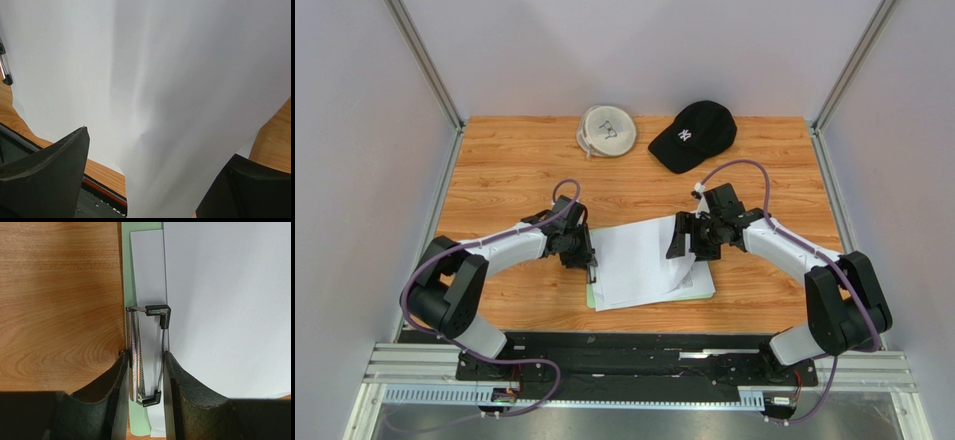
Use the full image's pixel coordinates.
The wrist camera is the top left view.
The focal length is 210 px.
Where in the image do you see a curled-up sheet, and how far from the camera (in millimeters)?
(164,89), 181 millimeters

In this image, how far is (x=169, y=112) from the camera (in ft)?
0.625

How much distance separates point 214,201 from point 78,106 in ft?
0.634

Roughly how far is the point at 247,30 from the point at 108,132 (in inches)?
6.65

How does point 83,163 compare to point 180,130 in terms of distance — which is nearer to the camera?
point 83,163

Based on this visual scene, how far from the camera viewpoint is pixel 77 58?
210mm

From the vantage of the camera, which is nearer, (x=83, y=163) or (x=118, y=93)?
(x=83, y=163)

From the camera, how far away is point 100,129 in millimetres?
245

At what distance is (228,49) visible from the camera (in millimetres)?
145

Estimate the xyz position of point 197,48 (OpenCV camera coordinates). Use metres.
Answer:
(0.038, -0.044, 0.153)

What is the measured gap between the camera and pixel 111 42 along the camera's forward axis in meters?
0.183

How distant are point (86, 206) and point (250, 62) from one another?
0.339 m

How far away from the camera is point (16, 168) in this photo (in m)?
0.075

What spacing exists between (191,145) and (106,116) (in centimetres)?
12.9

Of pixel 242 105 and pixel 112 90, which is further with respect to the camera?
pixel 112 90

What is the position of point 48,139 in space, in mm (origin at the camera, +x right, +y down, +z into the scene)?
(-148, 47, 312)

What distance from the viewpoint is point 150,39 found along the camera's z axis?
0.543ft

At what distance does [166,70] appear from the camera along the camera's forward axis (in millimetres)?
172
